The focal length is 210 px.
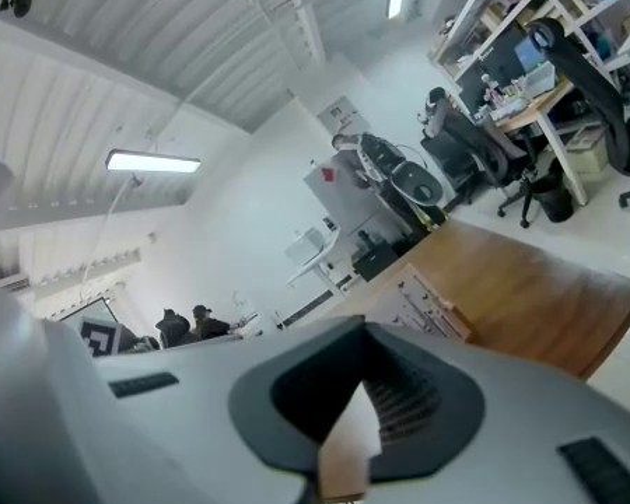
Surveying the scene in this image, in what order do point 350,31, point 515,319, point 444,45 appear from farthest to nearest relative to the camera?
point 350,31
point 444,45
point 515,319

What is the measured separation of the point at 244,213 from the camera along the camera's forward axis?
3188 mm

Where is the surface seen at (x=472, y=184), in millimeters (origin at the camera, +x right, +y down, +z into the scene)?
(2044, -832, 2186)

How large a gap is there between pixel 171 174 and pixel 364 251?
113.95 inches

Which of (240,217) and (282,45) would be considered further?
(240,217)

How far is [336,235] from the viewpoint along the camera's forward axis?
2314mm

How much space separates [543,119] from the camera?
23.27 inches

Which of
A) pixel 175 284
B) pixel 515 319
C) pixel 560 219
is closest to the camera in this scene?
pixel 515 319

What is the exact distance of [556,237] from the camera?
798 millimetres

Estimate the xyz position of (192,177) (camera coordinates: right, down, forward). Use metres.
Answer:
(-2.048, -1.126, 3.235)

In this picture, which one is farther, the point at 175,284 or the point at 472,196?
the point at 175,284

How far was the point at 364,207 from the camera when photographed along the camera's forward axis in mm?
2297

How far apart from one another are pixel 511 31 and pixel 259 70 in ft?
8.64

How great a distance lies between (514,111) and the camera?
83.9 centimetres

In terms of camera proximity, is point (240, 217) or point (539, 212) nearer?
point (539, 212)

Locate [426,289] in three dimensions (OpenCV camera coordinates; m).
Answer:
(0.152, 0.057, 0.274)

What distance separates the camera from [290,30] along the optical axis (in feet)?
5.18

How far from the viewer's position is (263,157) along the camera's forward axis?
290.7 cm

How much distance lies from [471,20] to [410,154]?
6.285 ft

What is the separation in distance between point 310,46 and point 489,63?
2.12m

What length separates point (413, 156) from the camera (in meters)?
2.32

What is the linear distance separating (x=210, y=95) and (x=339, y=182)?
1.77 metres

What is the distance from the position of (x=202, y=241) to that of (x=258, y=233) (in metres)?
1.07
